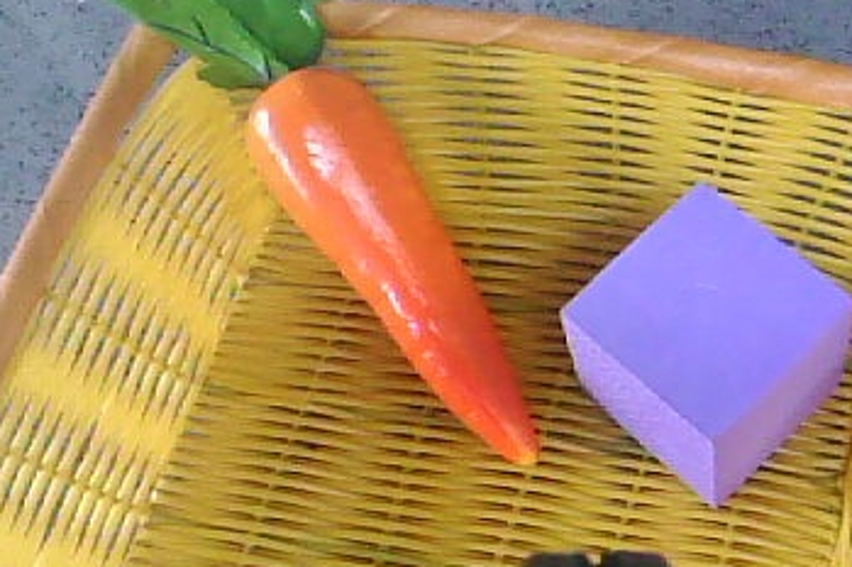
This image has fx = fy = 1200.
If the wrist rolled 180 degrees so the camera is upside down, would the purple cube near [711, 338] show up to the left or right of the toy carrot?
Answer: left
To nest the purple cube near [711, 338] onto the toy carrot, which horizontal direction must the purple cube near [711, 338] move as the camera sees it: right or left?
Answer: left
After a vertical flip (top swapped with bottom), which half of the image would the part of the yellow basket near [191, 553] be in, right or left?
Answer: left
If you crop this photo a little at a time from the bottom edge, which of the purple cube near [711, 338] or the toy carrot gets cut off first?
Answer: the purple cube
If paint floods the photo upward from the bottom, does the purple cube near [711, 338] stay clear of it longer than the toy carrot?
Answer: no
